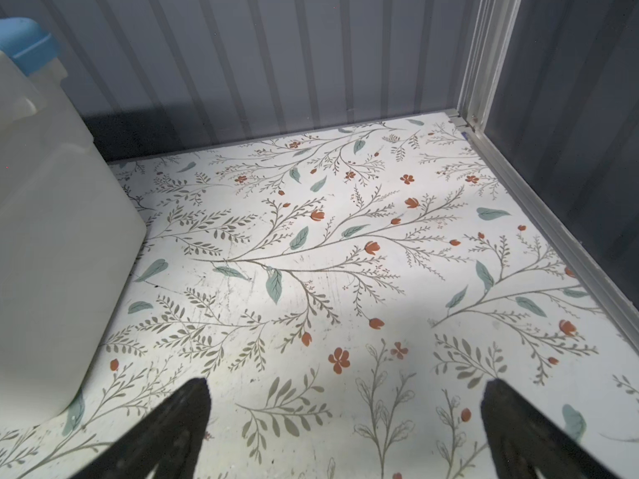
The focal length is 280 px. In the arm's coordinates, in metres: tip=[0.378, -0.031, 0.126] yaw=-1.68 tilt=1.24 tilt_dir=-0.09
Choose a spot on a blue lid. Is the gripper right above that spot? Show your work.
Blue lid: at (22, 42)
Spot straight below the gripper: (353, 456)
Gap right in the image ≈ -0.201 m
Gap up in the image ≈ 0.181 m
Image right, in the arm's axes = (cos(yaw), sin(yaw)) = (cos(-1.68), sin(-1.68)) = (-0.109, -0.994)
Image up, in the arm's axes = (-sin(yaw), cos(yaw)) = (0.994, -0.109)
Move = gap right × image right + gap up × image up = -0.201 × (-0.109, -0.994) + 0.181 × (0.994, -0.109) = (0.202, 0.180) m
New position = tip + move = (0.378, -0.031) + (0.202, 0.180) = (0.580, 0.149) m
Distance to move = √(0.202² + 0.180²) = 0.271 m
Lined up (within 0.02 m)? 0.271 ≥ 0.02, so no
